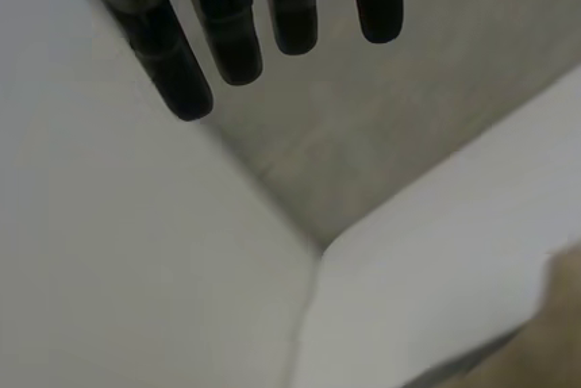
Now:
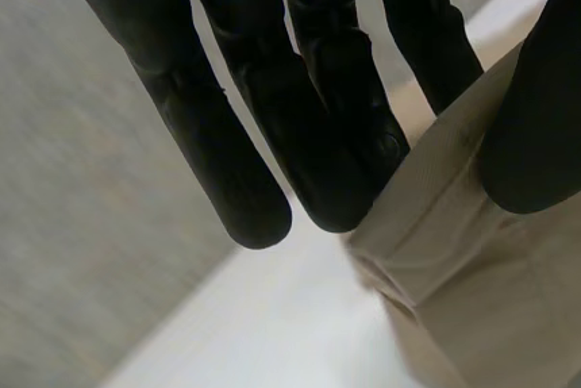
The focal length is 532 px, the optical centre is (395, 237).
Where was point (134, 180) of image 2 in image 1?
[400, 72]
